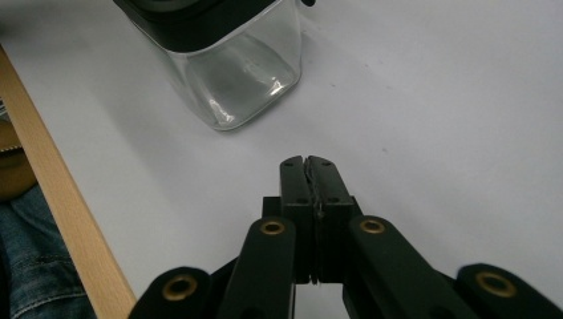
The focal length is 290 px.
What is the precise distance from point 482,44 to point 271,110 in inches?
5.71

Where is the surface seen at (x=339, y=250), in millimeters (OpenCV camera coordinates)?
(15, 23, 74)

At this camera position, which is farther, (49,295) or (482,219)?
(49,295)

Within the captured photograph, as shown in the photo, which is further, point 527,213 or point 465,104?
point 465,104

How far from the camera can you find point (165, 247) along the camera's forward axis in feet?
0.491

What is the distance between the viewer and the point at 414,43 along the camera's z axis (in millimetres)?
193

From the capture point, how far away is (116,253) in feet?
0.495

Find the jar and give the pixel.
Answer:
(233,73)

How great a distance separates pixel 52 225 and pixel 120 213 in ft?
0.442

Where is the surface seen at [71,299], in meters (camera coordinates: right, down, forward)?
(-0.149, 0.100, 0.204)

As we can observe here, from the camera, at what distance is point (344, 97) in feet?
0.588

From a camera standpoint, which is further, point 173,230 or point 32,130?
point 32,130

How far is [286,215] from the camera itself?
7.6 centimetres

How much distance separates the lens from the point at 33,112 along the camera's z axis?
0.725 ft

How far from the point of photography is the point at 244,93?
0.183 metres

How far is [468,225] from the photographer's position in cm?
14.0

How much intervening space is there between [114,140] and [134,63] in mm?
65

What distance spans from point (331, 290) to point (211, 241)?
64mm
